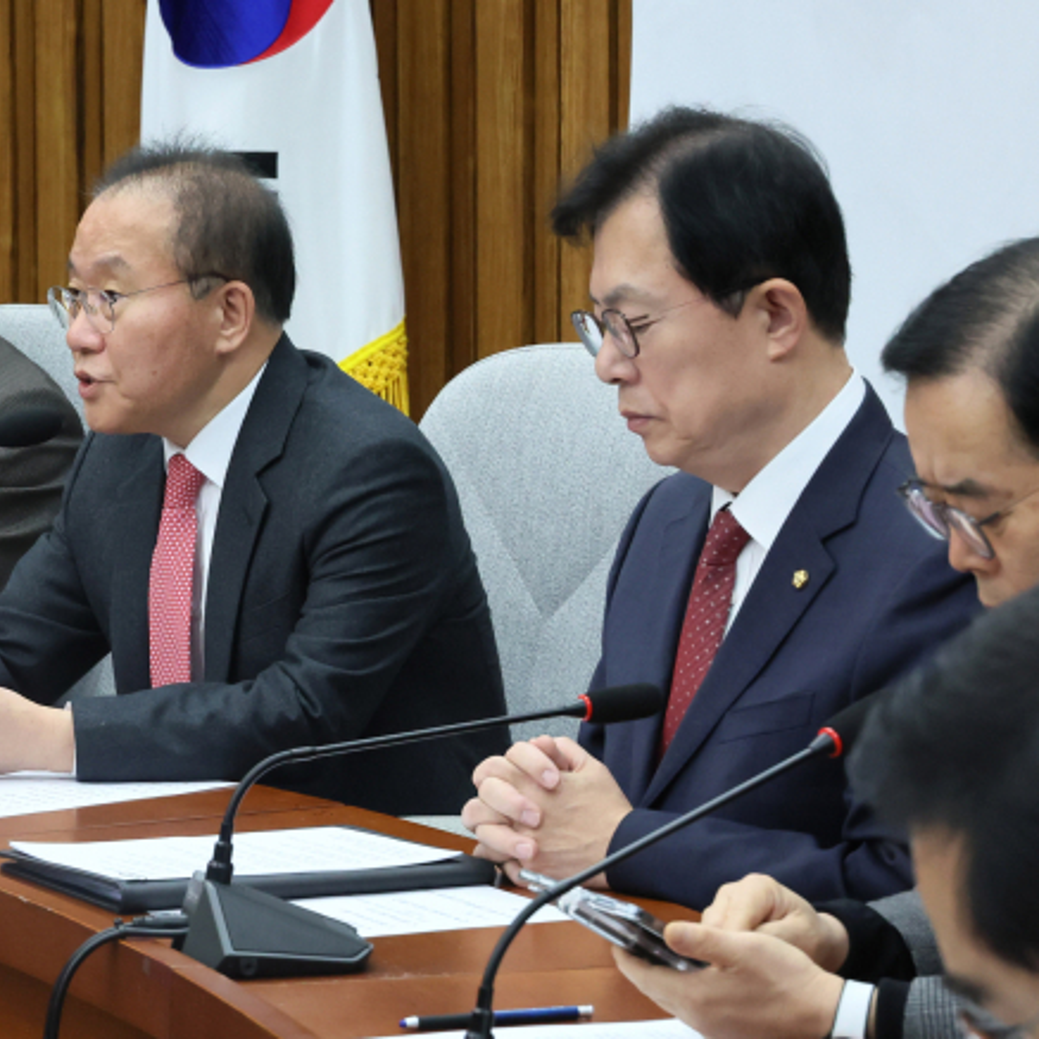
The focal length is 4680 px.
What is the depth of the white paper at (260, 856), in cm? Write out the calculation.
Opposite edges: (9, 845), (457, 853)
Physical span across the line of sight ≈ 27.6 cm
Apparent span = √((457 - 9)² + (853 - 845)²) = 448 px
Distance = focal length · physical span / apparent span = 4680 · 27.6 / 448 = 288.3 cm
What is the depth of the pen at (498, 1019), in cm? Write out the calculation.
Opposite edges: (399, 1024), (592, 1012)
Physical span across the line of sight ≈ 11.0 cm
Apparent span = √((592 - 399)² + (1024 - 1012)²) = 193 px
Distance = focal length · physical span / apparent span = 4680 · 11.0 / 193 = 266.7 cm
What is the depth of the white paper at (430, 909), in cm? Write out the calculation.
Opposite edges: (293, 902), (567, 919)
Physical span across the line of sight ≈ 16.5 cm
Apparent span = √((567 - 293)² + (919 - 902)²) = 275 px
Distance = focal length · physical span / apparent span = 4680 · 16.5 / 275 = 280.8 cm
